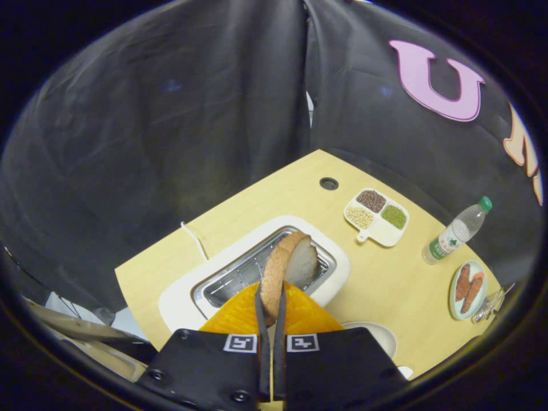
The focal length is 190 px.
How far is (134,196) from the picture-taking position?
1.676ft

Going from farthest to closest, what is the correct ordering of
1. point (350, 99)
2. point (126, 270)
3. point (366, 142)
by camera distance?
point (366, 142) > point (350, 99) > point (126, 270)

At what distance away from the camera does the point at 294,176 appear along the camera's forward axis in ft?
1.83

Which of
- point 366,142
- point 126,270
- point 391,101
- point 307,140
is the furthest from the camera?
point 307,140

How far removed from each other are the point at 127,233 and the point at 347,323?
30.90 inches

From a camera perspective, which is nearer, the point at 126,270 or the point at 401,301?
the point at 401,301

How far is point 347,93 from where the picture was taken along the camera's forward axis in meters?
0.47

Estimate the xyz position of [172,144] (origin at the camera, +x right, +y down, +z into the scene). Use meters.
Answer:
(-0.319, -0.225, 0.497)

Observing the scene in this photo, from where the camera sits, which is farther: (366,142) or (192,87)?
(366,142)

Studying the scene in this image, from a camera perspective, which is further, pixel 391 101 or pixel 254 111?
pixel 254 111

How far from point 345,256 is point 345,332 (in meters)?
0.14

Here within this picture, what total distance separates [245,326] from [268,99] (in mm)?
688

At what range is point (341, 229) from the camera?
411 mm

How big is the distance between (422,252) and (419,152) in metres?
0.34

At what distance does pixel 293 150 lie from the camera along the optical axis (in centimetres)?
77.1

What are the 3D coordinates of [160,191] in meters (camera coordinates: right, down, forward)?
(-0.397, -0.060, 0.571)

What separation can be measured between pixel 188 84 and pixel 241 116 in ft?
0.77

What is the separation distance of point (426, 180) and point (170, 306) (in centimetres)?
72.9

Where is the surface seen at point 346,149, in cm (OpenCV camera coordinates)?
(26.9, -24.0, 63.2)

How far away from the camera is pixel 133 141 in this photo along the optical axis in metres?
0.41

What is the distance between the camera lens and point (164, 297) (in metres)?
0.16

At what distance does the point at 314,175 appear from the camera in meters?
0.56

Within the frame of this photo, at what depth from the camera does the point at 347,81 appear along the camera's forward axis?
430mm
